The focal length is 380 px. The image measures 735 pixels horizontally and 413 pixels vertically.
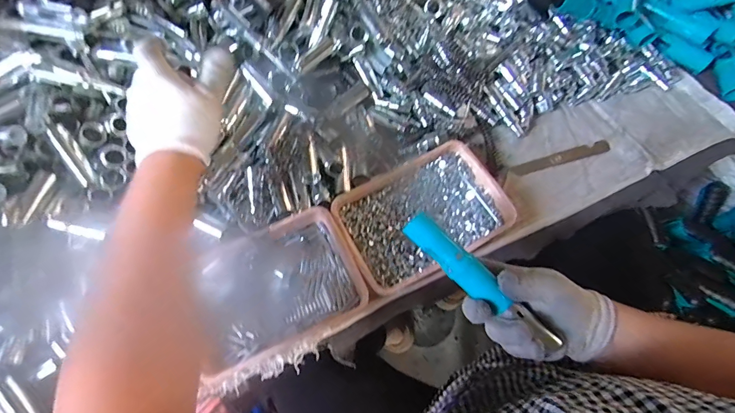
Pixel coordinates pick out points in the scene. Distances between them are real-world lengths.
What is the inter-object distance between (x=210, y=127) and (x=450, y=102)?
0.329m

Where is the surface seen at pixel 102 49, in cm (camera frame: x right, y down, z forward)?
(-31.0, -18.4, 44.2)

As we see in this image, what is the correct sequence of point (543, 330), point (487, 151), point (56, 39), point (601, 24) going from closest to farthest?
point (543, 330)
point (56, 39)
point (487, 151)
point (601, 24)

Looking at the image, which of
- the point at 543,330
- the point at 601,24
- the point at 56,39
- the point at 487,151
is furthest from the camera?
the point at 601,24

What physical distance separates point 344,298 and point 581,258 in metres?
0.503

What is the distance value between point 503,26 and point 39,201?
628mm

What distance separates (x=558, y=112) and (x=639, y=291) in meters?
0.371

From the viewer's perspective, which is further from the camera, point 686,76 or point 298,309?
point 686,76

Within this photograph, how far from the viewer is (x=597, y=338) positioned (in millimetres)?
357

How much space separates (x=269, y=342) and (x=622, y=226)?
2.112ft

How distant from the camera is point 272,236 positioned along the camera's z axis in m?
0.468

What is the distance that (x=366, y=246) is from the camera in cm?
47.0

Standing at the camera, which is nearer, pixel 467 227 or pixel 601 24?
pixel 467 227

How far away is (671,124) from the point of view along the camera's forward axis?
0.563m

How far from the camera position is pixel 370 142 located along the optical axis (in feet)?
1.744

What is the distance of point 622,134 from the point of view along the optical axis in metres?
0.552

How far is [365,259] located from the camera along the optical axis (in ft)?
1.516

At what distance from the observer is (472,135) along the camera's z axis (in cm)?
55.9

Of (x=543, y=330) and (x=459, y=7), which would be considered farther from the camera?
(x=459, y=7)

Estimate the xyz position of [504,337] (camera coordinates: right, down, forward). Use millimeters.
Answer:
(123, 118, 340)

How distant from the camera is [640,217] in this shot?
2.236 feet

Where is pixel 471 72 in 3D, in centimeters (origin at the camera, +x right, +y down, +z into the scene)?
(14.4, -18.6, 52.2)

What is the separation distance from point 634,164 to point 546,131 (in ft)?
0.401
